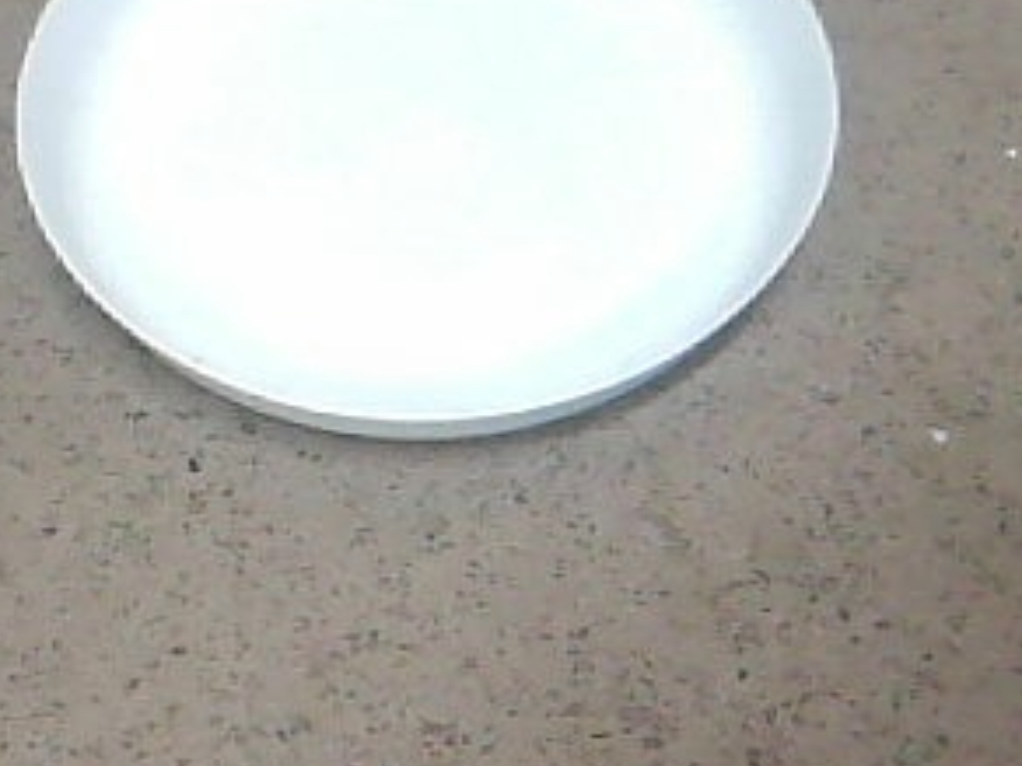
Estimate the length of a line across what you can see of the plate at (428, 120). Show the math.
Physical size ≈ 18.1 cm
Edge pixels: (19, 125), (834, 125)
Apparent size = 834 − 19 = 815 px
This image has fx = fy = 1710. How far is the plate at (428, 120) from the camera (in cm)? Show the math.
Depth = focal length × physical size / apparent size = 1710 × 18.1 / 815 = 38.0 cm
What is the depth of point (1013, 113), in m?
0.402
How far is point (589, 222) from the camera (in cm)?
38.5
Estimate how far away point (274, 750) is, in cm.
32.8
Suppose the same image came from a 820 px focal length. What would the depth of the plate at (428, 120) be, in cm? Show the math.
Depth = focal length × physical size / apparent size = 820 × 18.1 / 815 = 18.2 cm
